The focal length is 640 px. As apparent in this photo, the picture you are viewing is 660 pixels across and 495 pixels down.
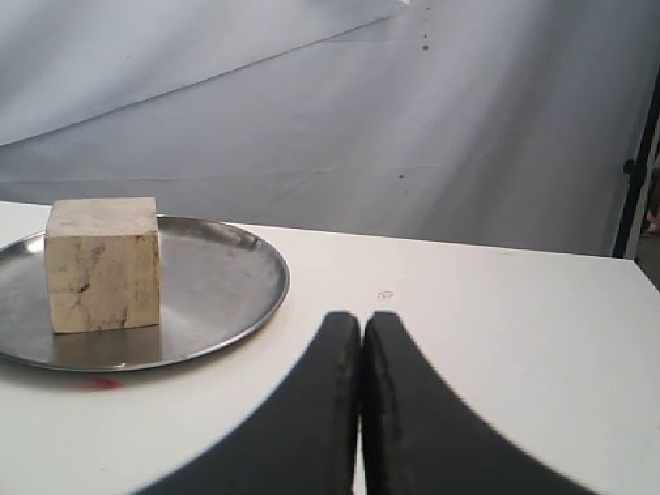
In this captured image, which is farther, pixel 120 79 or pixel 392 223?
pixel 392 223

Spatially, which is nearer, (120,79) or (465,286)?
(465,286)

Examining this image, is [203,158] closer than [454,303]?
No

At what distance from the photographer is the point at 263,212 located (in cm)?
128.7

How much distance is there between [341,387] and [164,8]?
115.7cm

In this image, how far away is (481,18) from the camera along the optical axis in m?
1.132

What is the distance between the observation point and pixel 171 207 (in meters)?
1.284

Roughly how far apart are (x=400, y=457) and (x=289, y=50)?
1.151m

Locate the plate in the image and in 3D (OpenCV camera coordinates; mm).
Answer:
[218, 284], at (-99, 33, 585)

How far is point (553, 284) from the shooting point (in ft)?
2.082

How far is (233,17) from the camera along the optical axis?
1.128 meters

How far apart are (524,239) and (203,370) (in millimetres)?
975

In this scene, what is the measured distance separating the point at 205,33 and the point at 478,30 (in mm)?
490

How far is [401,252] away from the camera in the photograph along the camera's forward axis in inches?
26.57

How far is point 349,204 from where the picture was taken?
128.0 cm

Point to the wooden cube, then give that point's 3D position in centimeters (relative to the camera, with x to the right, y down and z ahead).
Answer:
(101, 263), at (-17.0, 1.1, 48.9)

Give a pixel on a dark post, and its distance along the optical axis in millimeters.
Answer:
[656,94], 1166 millimeters

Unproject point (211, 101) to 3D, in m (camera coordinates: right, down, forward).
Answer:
(-0.221, -0.272, 1.194)

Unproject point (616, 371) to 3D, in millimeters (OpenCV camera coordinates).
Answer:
(225, 97, 509)

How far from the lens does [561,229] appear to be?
1.303 m
